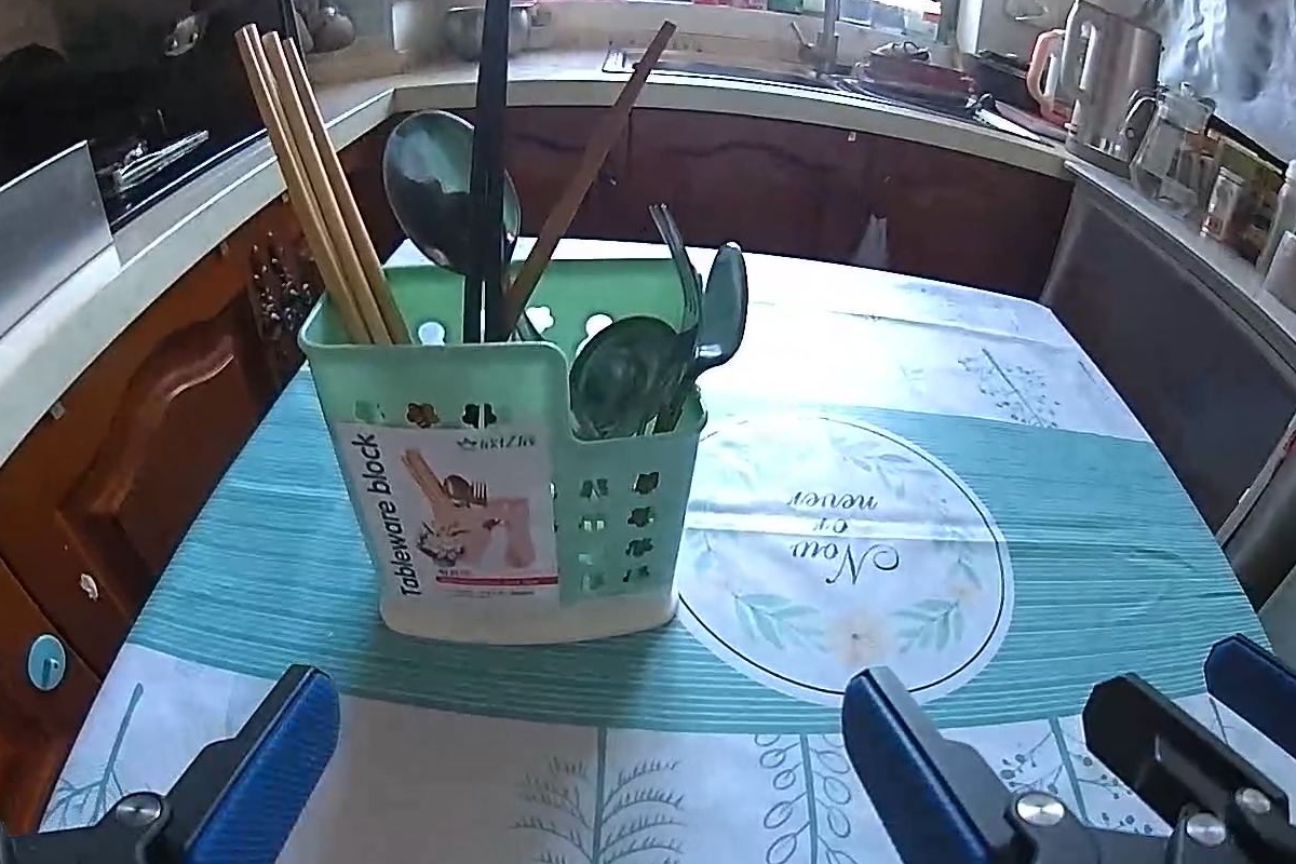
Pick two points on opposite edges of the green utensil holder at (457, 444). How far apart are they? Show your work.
True span ~ 13.5 cm
Edge pixels: (340, 460), (697, 446)
Span in pixels = sqrt((697 - 340)**2 + (460 - 446)**2) = 357 px
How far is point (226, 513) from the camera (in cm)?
36.4
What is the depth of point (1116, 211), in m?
0.808
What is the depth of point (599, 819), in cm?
24.4
